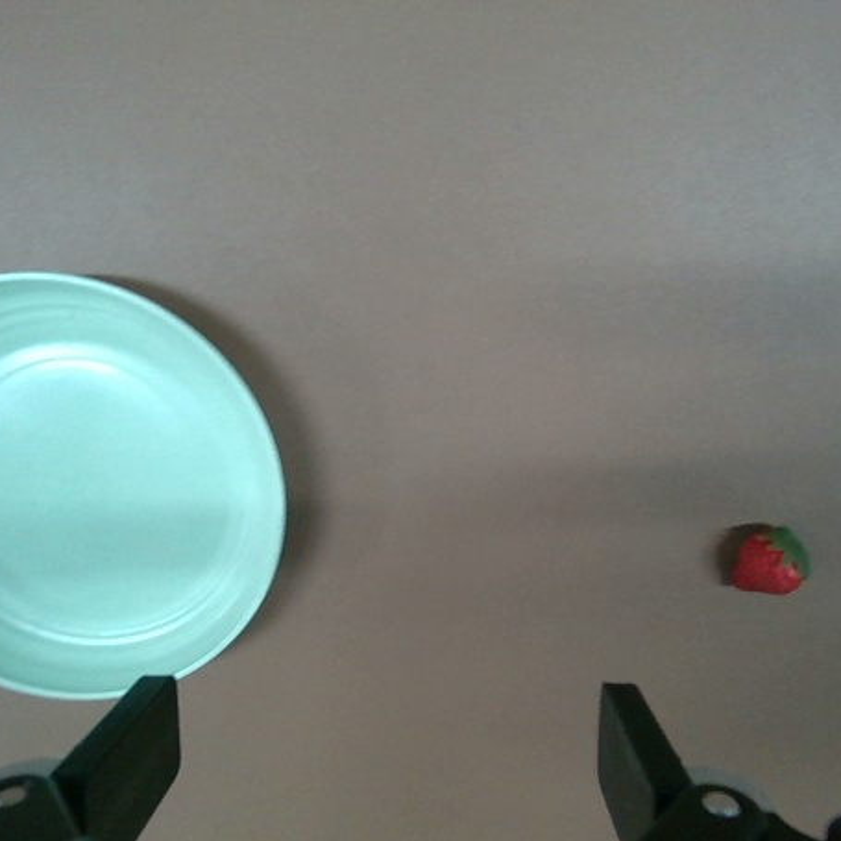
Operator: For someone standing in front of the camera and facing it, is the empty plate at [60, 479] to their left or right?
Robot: right
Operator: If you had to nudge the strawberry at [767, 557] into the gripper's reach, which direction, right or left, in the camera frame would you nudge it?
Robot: left
